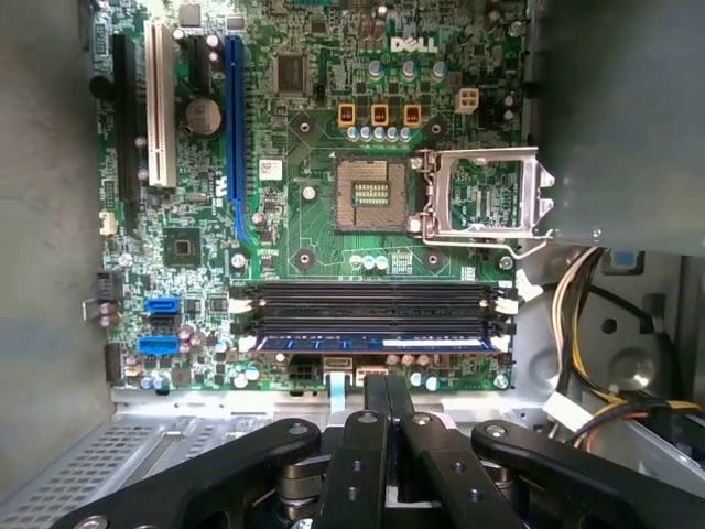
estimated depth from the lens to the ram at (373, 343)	10 in
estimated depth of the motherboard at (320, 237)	10 in
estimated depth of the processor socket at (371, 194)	10 in
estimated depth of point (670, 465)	8 in
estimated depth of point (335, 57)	10 in
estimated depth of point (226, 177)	10 in
